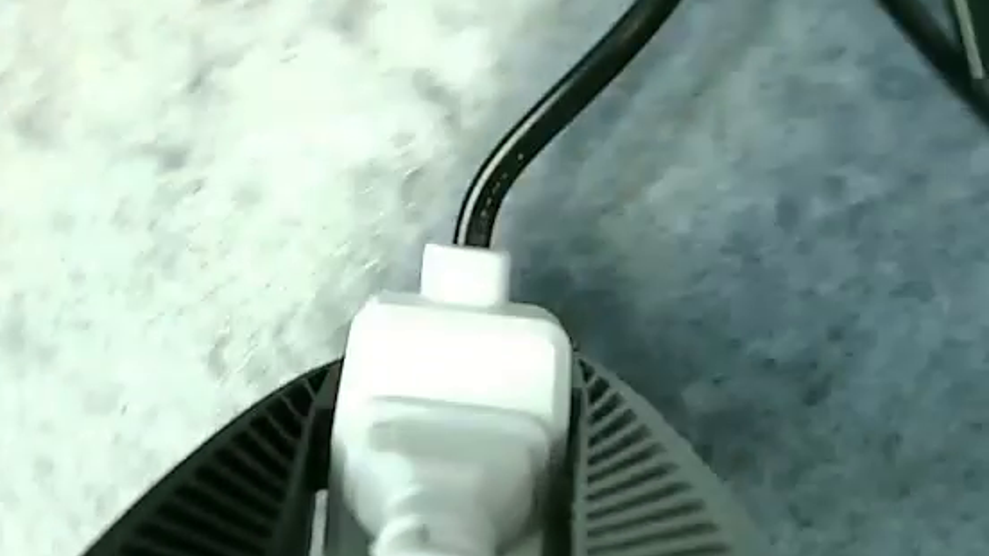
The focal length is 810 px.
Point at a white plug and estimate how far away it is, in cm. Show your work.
Position in the image: (454, 399)
Edges: (334, 430), (552, 461)
Span in the image = √((552 − 334)² + (461 − 430)²) = 220 px
Real span ≈ 2.8 cm
Depth = focal length × real span / span in the image = 810 × 2.8 / 220 = 10.3 cm
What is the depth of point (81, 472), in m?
0.156
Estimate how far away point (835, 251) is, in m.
0.128
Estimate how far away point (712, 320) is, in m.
0.134
